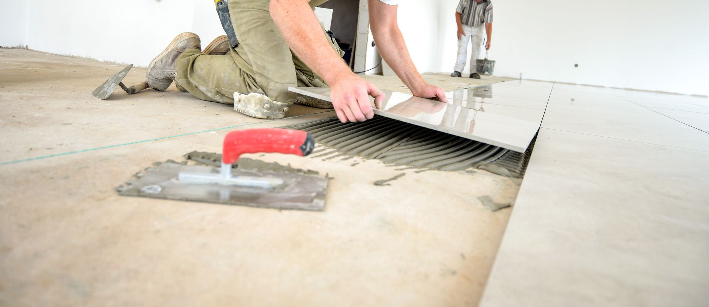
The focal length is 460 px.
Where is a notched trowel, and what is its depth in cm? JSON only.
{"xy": [238, 179], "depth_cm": 64.9}
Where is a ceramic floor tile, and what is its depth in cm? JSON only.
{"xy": [450, 119], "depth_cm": 96.6}
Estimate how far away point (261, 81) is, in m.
1.148
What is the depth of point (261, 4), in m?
1.150
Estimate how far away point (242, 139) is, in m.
0.604
